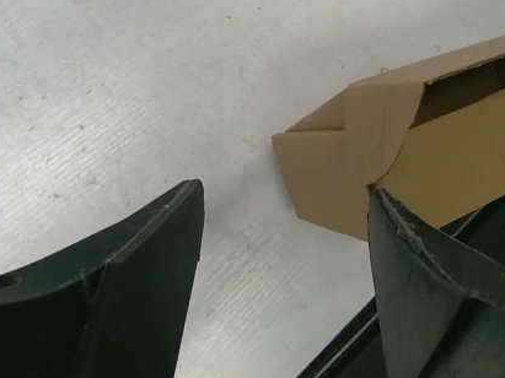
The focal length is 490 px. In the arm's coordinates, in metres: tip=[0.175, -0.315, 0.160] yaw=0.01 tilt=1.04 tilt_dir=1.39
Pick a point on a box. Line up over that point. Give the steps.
Box: pixel (451, 129)
Spot straight below the gripper: (220, 198)
Offset right in the image: about 0.079 m
Offset up in the image: about 0.029 m
Image right, in the arm's axes = (cos(yaw), sin(yaw)) = (cos(0.01), sin(0.01)) = (1.000, 0.010)
Image up, in the arm's axes = (-sin(yaw), cos(yaw)) = (-0.010, 1.000)
Move = offset right * image right + offset up * image up = 0.079 * (1.000, 0.010) + 0.029 * (-0.010, 1.000) = (0.079, 0.030) m
New position = tip + move = (0.175, -0.315) + (0.079, 0.030) = (0.254, -0.285) m
Length of the move = sqrt(0.079^2 + 0.030^2) = 0.085 m
Already lined up (within 0.02 m)? 0.085 >= 0.02, so no
